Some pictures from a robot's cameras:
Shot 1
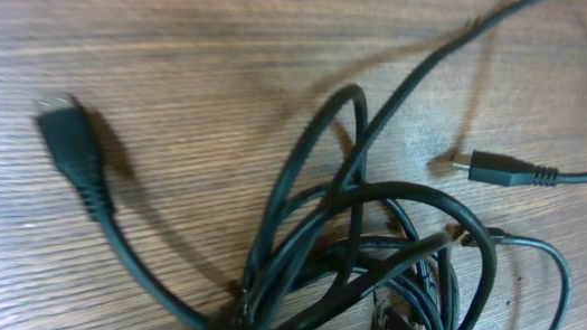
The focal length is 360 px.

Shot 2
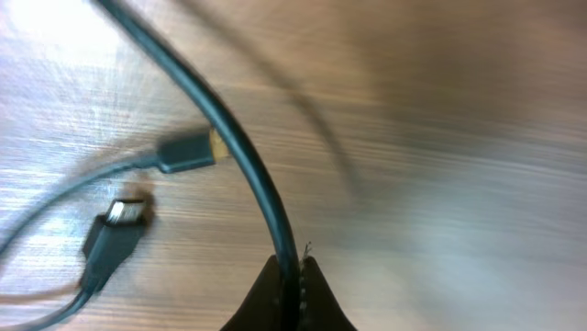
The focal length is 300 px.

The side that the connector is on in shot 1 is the left.
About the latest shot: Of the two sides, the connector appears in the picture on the left.
